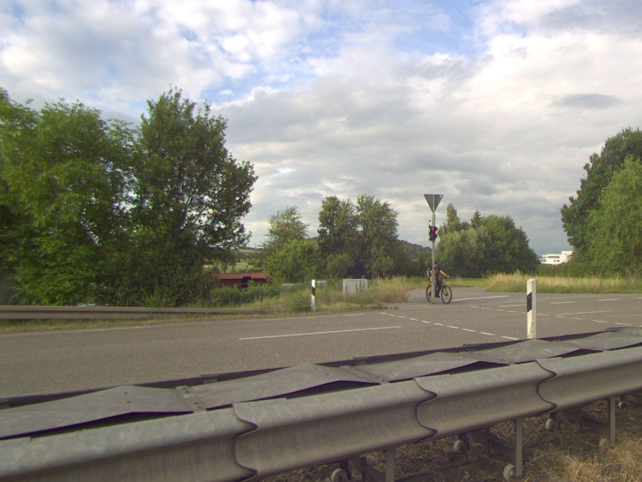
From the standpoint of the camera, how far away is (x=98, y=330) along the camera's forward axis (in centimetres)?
1138

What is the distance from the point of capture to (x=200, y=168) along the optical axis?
54.9ft

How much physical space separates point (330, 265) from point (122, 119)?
1039 inches

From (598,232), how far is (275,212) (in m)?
50.7

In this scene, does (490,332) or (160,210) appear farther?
(160,210)

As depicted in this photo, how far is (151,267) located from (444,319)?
10.0 m

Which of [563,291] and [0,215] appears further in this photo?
[563,291]

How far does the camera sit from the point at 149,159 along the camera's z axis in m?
15.2

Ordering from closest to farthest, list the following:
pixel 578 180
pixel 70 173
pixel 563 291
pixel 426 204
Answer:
pixel 70 173 < pixel 426 204 < pixel 563 291 < pixel 578 180

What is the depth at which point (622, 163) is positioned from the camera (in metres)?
31.8

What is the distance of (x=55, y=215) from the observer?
15474 millimetres

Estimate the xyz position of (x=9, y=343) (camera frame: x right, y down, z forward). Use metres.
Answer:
(-5.83, 1.85, 9.83)

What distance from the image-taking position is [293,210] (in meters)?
76.4

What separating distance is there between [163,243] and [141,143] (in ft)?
10.6

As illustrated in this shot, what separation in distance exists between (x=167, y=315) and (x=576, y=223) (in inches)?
1341

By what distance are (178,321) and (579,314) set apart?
419 inches

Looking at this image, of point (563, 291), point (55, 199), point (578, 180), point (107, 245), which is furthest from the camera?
point (578, 180)

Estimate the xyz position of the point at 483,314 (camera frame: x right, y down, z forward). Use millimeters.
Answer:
(4583, 1980, 13380)

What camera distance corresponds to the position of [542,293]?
73.6 feet

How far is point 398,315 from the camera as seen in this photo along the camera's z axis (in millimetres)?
13310

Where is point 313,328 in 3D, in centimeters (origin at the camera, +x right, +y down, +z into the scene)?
(-16, 189, 1108)

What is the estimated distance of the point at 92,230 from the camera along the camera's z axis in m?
16.3
